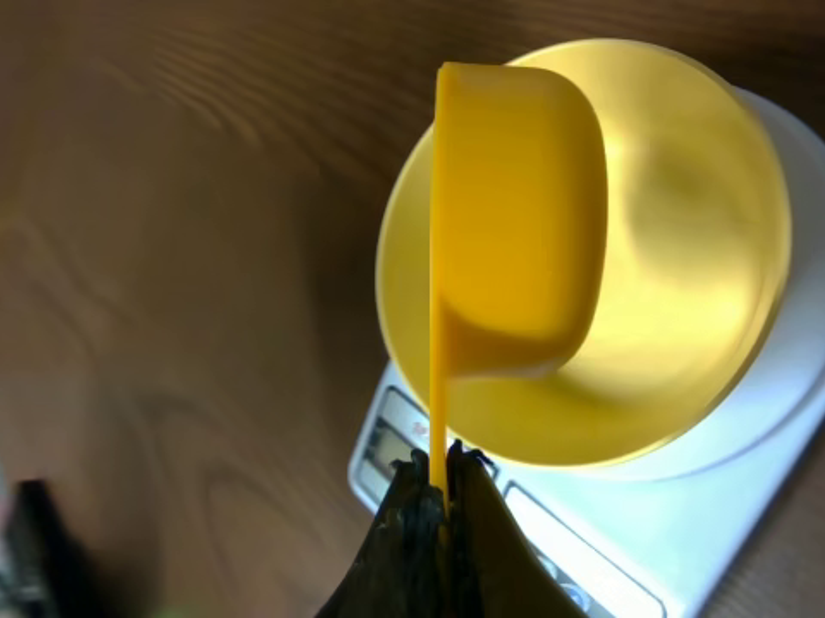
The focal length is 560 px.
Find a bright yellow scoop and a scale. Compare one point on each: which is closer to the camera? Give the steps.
Bright yellow scoop: at (519, 155), depth ≈ 9.4 cm
Scale: at (638, 526), depth ≈ 18.4 cm
Compare the depths: 9.4 < 18.4
Closer to the camera: bright yellow scoop
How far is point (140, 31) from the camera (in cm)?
54.5
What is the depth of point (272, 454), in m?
0.34
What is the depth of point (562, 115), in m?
0.10
